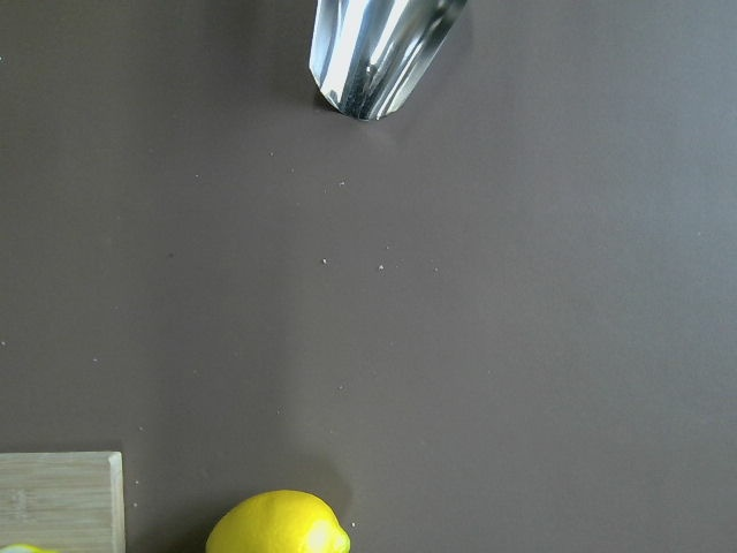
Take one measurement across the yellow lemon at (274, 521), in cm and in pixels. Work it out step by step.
Physical span ≈ 7.5 cm
Edges: (219, 521), (337, 521)
Span in pixels = 337 - 219 = 118 px
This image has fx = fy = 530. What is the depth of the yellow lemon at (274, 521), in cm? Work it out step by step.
Depth = focal length × physical span / span in pixels = 530 × 7.5 / 118 = 33.7 cm
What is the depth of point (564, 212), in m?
0.370
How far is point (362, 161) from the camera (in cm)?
37.1
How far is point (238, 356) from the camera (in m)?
0.370
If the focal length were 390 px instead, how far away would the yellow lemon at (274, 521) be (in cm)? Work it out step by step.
Depth = focal length × physical span / span in pixels = 390 × 7.5 / 118 = 24.8 cm
